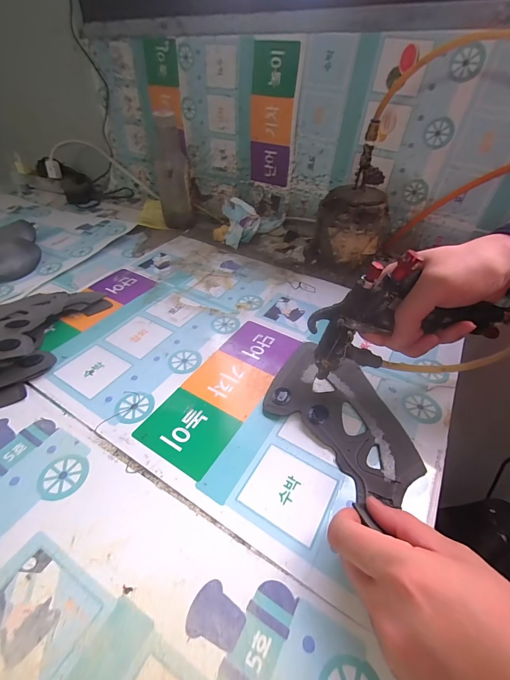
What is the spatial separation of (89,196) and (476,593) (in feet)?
3.249

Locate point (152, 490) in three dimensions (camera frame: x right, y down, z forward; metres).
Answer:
(-0.088, 0.129, 0.265)

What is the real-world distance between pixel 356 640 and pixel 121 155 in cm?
101.9

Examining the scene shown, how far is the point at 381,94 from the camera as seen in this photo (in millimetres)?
483

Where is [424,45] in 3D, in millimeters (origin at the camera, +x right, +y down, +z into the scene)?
(238, -412, 435)

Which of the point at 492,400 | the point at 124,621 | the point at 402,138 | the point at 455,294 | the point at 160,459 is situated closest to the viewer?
the point at 124,621

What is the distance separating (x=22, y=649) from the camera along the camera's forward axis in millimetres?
192

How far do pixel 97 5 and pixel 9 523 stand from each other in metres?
0.945

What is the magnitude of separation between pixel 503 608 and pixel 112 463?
286 mm

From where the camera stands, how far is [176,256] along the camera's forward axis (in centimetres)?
58.2

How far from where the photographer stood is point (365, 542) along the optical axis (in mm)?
189

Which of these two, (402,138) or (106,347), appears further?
(402,138)

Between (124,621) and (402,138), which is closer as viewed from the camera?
(124,621)

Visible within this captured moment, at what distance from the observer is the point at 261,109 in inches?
22.68

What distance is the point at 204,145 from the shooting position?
2.252 ft

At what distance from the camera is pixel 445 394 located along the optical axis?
348 millimetres

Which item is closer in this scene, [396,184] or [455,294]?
[455,294]

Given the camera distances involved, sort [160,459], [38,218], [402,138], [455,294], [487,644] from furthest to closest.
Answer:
[38,218] → [402,138] → [160,459] → [455,294] → [487,644]

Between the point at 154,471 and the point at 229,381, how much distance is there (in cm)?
12.3

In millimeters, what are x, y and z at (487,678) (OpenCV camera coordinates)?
(107, 155, 142)

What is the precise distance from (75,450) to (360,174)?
0.516m

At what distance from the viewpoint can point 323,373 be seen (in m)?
0.318

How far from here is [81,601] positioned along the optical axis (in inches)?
8.27
